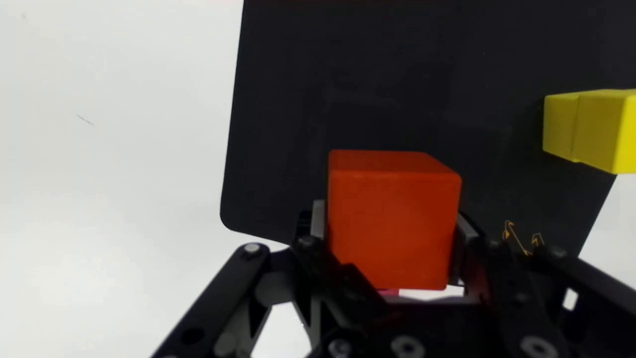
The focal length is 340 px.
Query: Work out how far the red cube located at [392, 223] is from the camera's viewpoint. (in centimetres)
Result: The red cube located at [392, 223] has a depth from the camera of 14.2 centimetres.
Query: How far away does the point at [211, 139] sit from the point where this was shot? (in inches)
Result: Along the camera's viewing axis, the point at [211, 139] is 14.2 inches out.
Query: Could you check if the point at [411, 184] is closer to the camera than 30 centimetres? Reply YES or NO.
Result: YES.
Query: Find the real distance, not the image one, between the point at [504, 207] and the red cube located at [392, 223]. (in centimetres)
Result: The point at [504, 207] and the red cube located at [392, 223] are 24.9 centimetres apart.
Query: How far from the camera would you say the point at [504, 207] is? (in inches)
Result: The point at [504, 207] lies at roughly 13.2 inches from the camera.
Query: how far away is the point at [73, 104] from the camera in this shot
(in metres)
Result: The camera is separated from the point at [73, 104] by 0.370 metres.
